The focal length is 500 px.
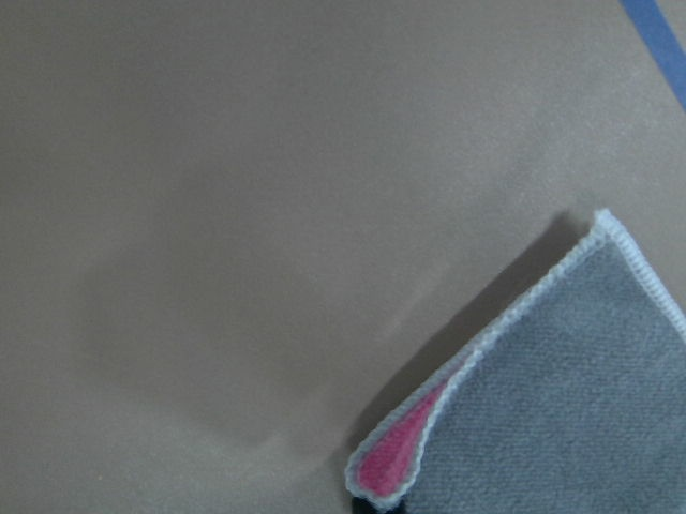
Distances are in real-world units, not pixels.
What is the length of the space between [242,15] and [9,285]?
98 millimetres

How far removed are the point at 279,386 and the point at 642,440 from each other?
0.131 m

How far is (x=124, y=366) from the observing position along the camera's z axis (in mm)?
145

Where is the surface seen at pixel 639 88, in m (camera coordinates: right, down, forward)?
(0.095, -0.055, 0.159)

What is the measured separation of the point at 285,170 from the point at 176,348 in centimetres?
6.1

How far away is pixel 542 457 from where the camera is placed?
0.558 ft

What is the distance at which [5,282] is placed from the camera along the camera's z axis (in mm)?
136

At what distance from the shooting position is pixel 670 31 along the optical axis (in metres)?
0.158

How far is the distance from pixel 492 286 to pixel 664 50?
3.68 inches

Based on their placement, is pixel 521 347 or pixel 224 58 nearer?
pixel 224 58

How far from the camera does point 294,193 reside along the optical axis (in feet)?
0.477

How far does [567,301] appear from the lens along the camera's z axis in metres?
0.165

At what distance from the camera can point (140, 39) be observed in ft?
0.431

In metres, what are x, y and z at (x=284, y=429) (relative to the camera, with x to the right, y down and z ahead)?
(-0.018, 0.054, 0.157)

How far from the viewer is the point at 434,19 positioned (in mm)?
144

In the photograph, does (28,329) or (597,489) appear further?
(597,489)

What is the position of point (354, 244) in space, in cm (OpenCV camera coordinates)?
(0.3, -0.4, 15.1)

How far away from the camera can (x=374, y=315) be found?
156 mm

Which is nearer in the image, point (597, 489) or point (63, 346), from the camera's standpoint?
point (63, 346)

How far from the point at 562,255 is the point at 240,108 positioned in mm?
112

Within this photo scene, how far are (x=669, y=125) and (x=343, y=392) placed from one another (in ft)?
0.453
